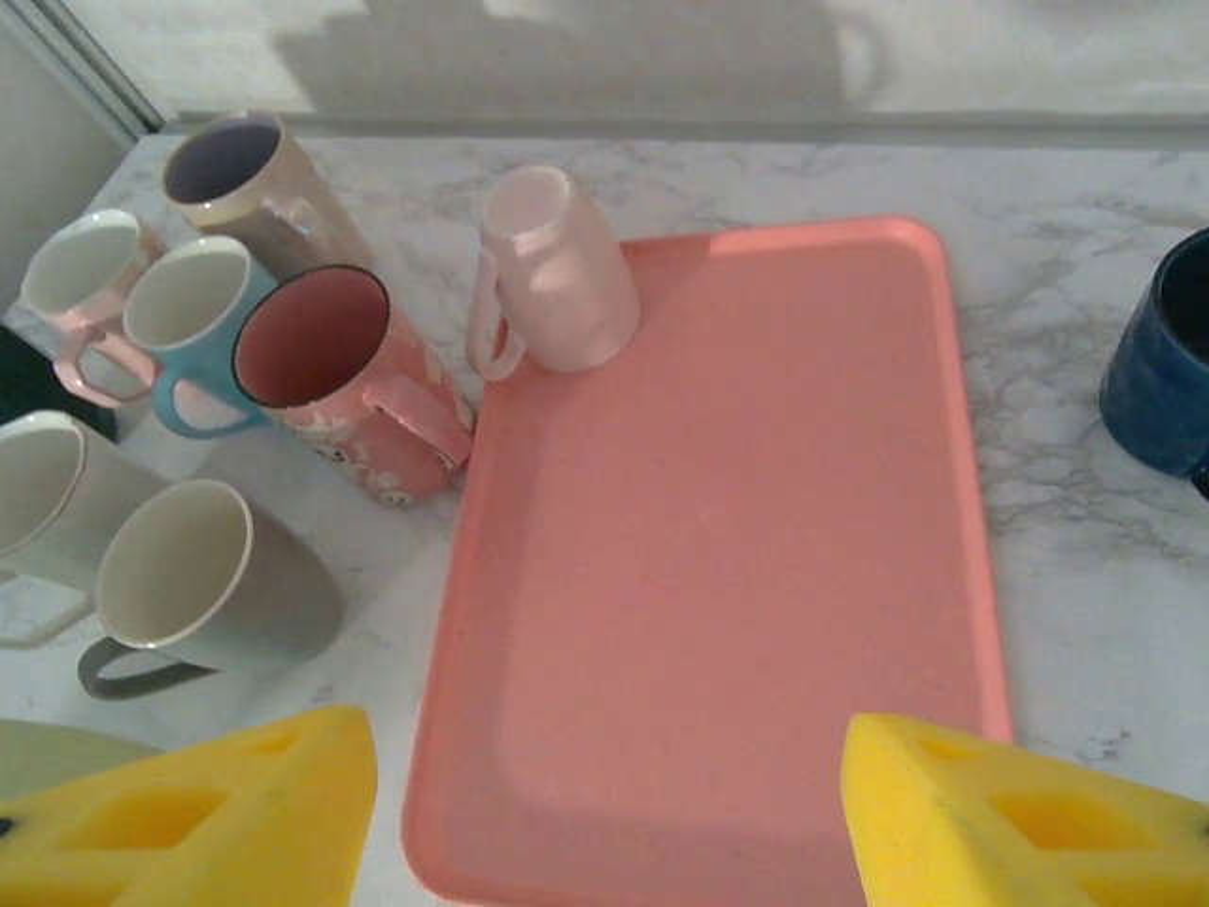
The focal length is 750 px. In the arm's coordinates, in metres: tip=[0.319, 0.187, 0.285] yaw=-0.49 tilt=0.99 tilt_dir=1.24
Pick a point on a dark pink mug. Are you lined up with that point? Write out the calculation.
Dark pink mug: pixel (322, 341)
Spot straight below the gripper: (752, 856)
Gap right in the image ≈ -0.208 m
Gap up in the image ≈ 0.250 m
Image right, in the arm's axes = (cos(yaw), sin(yaw)) = (cos(-0.49), sin(-0.49)) = (0.882, -0.471)
Image up, in the arm's axes = (-sin(yaw), cos(yaw)) = (0.471, 0.882)
Move = gap right × image right + gap up × image up = -0.208 × (0.882, -0.471) + 0.250 × (0.471, 0.882) = (-0.066, 0.318) m
New position = tip + move = (0.319, 0.187) + (-0.066, 0.318) = (0.253, 0.505) m
Length of the move = √((-0.066)² + 0.318²) = 0.325 m
Lined up (within 0.02 m)? 0.325 ≥ 0.02, so no
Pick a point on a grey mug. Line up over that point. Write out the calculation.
Grey mug: pixel (189, 567)
Spot straight below the gripper: (752, 856)
Gap right in the image ≈ -0.271 m
Gap up in the image ≈ 0.128 m
Image right, in the arm's axes = (cos(yaw), sin(yaw)) = (cos(-0.49), sin(-0.49)) = (0.882, -0.471)
Image up, in the arm's axes = (-sin(yaw), cos(yaw)) = (0.471, 0.882)
Move = gap right × image right + gap up × image up = -0.271 × (0.882, -0.471) + 0.128 × (0.471, 0.882) = (-0.179, 0.241) m
New position = tip + move = (0.319, 0.187) + (-0.179, 0.241) = (0.140, 0.428) m
Length of the move = √((-0.179)² + 0.241²) = 0.300 m
Already lined up (within 0.02 m)? 0.300 ≥ 0.02, so no
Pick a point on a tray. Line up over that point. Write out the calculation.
Tray: pixel (718, 567)
Spot straight below the gripper: (752, 856)
Gap right in the image ≈ -0.005 m
Gap up in the image ≈ 0.131 m
Image right, in the arm's axes = (cos(yaw), sin(yaw)) = (cos(-0.49), sin(-0.49)) = (0.882, -0.471)
Image up, in the arm's axes = (-sin(yaw), cos(yaw)) = (0.471, 0.882)
Move = gap right × image right + gap up × image up = -0.005 × (0.882, -0.471) + 0.131 × (0.471, 0.882) = (0.057, 0.118) m
New position = tip + move = (0.319, 0.187) + (0.057, 0.118) = (0.376, 0.305) m
Length of the move = √(0.057² + 0.118²) = 0.131 m
Already lined up (within 0.02 m)? 0.131 ≥ 0.02, so no
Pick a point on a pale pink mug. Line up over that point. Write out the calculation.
Pale pink mug: pixel (558, 265)
Spot straight below the gripper: (752, 856)
Gap right in the image ≈ -0.070 m
Gap up in the image ≈ 0.269 m
Image right, in the arm's axes = (cos(yaw), sin(yaw)) = (cos(-0.49), sin(-0.49)) = (0.882, -0.471)
Image up, in the arm's axes = (-sin(yaw), cos(yaw)) = (0.471, 0.882)
Move = gap right × image right + gap up × image up = -0.070 × (0.882, -0.471) + 0.269 × (0.471, 0.882) = (0.065, 0.270) m
New position = tip + move = (0.319, 0.187) + (0.065, 0.270) = (0.384, 0.457) m
Length of the move = √(0.065² + 0.270²) = 0.278 m
Already lined up (within 0.02 m)? 0.278 ≥ 0.02, so no
